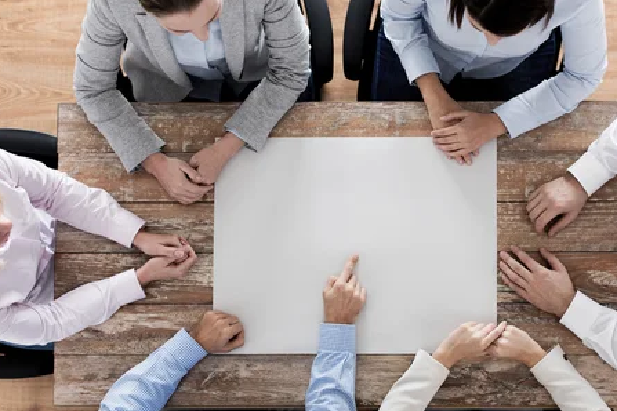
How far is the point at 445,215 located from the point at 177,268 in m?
0.61

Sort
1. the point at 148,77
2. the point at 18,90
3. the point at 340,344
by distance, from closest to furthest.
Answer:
the point at 340,344 → the point at 148,77 → the point at 18,90

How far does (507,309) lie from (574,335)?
0.16 metres

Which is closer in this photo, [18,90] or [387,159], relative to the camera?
[387,159]

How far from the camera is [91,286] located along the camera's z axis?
4.97 ft

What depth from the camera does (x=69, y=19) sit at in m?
2.38

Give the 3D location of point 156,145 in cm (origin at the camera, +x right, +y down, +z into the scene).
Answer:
(-34, -13, 156)

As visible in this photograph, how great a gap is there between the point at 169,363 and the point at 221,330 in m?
0.13

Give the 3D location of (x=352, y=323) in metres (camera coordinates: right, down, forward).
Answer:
(0.10, 0.25, 1.46)

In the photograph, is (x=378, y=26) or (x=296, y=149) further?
(x=378, y=26)

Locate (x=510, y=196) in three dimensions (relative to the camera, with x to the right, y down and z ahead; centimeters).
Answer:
(46, -2, 152)

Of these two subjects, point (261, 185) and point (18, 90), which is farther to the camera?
point (18, 90)

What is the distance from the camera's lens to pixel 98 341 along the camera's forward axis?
1536 millimetres

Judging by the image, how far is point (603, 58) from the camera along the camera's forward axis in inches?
59.9

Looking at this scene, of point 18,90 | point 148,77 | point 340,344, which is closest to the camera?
point 340,344

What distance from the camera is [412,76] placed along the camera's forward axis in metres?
1.66

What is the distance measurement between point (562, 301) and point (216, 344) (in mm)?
755

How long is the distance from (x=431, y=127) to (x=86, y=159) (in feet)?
2.61

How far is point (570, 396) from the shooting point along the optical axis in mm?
1432

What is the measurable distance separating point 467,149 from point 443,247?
0.22 meters

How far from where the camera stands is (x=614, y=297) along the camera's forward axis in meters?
1.47

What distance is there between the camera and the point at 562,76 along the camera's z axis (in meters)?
1.52

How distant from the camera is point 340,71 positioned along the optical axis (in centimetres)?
232
